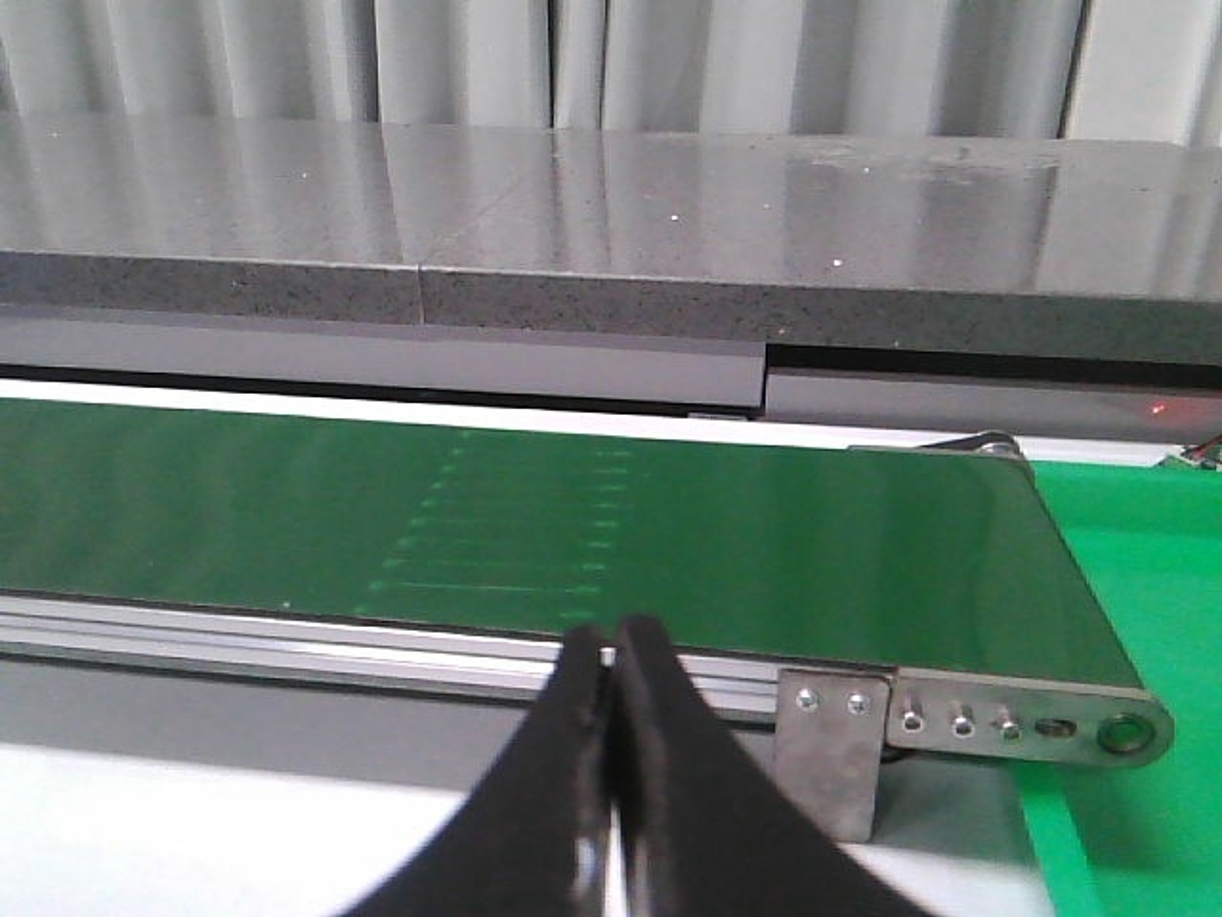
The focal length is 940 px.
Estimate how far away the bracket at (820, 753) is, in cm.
29.3
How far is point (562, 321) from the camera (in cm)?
60.3
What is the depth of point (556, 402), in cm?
64.5
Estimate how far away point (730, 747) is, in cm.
8.3
